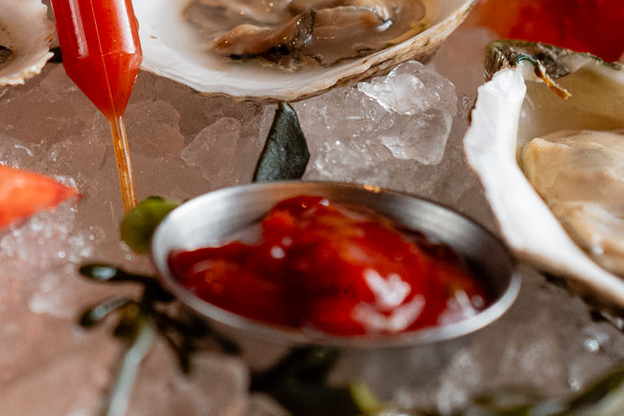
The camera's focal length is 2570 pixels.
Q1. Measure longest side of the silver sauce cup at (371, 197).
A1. 5.8 cm.

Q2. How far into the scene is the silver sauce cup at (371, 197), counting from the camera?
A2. 41.4 cm.

